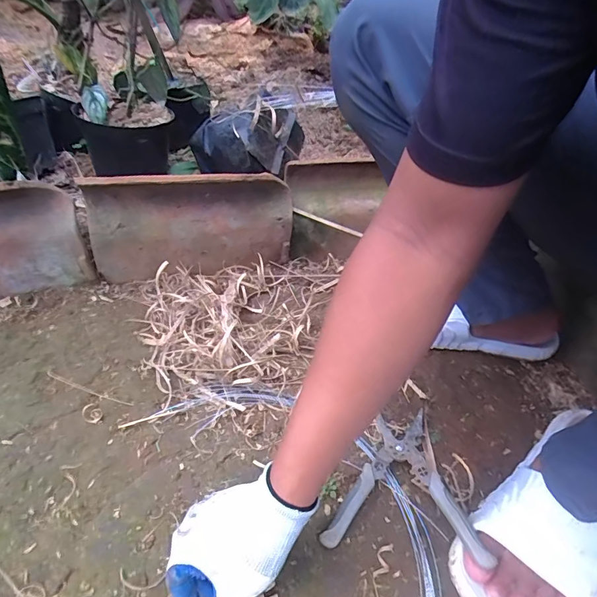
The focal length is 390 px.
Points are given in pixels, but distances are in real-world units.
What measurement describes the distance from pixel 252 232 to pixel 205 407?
279 mm

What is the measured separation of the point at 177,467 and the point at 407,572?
27.4 cm

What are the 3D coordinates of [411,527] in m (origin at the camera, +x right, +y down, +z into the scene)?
(0.126, 0.256, 0.435)

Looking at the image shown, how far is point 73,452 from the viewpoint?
448 millimetres

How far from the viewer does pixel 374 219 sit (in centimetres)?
31.5

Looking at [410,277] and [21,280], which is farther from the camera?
[21,280]

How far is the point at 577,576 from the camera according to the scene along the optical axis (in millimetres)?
375

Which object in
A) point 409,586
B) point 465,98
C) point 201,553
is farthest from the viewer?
point 409,586

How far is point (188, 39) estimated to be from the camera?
1.156 meters

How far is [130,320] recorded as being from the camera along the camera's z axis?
57.1 centimetres

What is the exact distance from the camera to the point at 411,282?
0.296 metres

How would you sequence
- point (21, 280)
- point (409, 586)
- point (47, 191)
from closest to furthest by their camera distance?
point (409, 586), point (47, 191), point (21, 280)

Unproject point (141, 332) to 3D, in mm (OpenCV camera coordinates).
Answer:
(-226, 49, 562)

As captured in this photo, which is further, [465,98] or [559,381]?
[559,381]

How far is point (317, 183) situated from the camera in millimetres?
644

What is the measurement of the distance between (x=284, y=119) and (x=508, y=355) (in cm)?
52.5

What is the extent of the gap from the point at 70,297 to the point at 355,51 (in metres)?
0.507

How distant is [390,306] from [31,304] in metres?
0.538

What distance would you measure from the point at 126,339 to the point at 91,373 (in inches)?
2.50

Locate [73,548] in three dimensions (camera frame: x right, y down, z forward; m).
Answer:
(-0.226, 0.251, 0.392)

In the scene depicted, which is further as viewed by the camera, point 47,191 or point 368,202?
point 368,202

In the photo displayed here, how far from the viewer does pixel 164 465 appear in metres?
0.455

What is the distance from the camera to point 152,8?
1.252m
